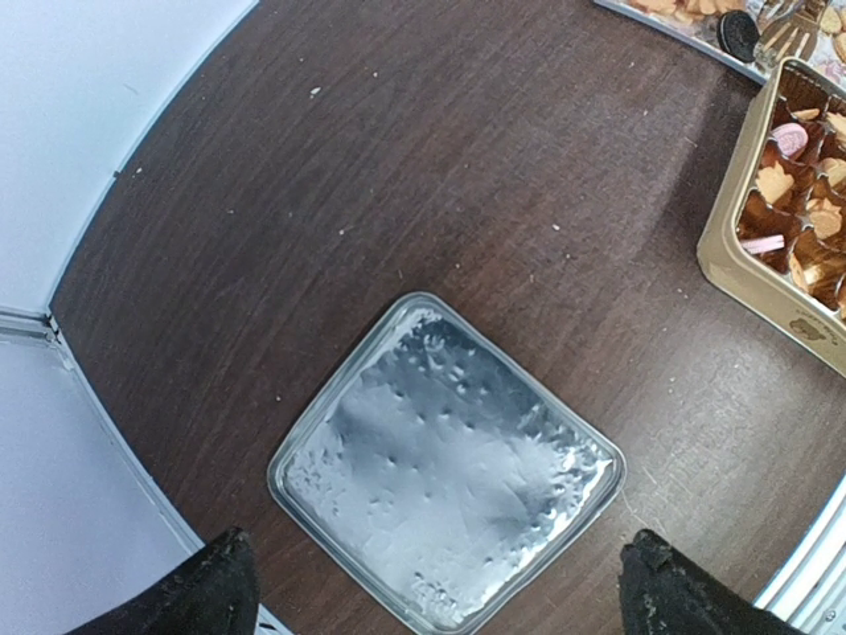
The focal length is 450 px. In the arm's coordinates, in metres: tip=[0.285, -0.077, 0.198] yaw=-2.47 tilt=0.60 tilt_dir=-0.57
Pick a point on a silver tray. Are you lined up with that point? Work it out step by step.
Silver tray: at (439, 472)
Going straight down, the gripper lands at: (503, 456)
Error right in the picture ≈ -0.041 m
Error up in the picture ≈ -0.012 m
Picture right, in the arm's axes = (cos(yaw), sin(yaw)) = (cos(-2.47), sin(-2.47)) = (-0.783, -0.622)
Picture up, in the arm's axes = (-sin(yaw), cos(yaw)) = (0.622, -0.783)
Move = error right × picture right + error up × picture up = -0.041 × (-0.783, -0.622) + (-0.012) × (0.622, -0.783) = (0.025, 0.035) m
Goal = tip + move = (0.285, -0.077) + (0.025, 0.035) = (0.310, -0.042) m
Distance to move = √(0.025² + 0.035²) = 0.043 m
Lined up (within 0.02 m)? 0.043 ≥ 0.02, so no
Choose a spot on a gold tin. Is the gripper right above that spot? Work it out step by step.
Gold tin: at (821, 338)
Going straight down, the gripper lands at: (503, 456)
Error right in the picture ≈ 0.216 m
Error up in the picture ≈ 0.067 m
Picture right, in the arm's axes = (cos(yaw), sin(yaw)) = (cos(-2.47), sin(-2.47)) = (-0.783, -0.622)
Picture up, in the arm's axes = (-sin(yaw), cos(yaw)) = (0.622, -0.783)
Move = error right × picture right + error up × picture up = 0.216 × (-0.783, -0.622) + 0.067 × (0.622, -0.783) = (-0.127, -0.187) m
Goal = tip + move = (0.285, -0.077) + (-0.127, -0.187) = (0.158, -0.264) m
Distance to move = √((-0.127)² + (-0.187)²) = 0.226 m
Lined up (within 0.02 m)? 0.226 ≥ 0.02, so no
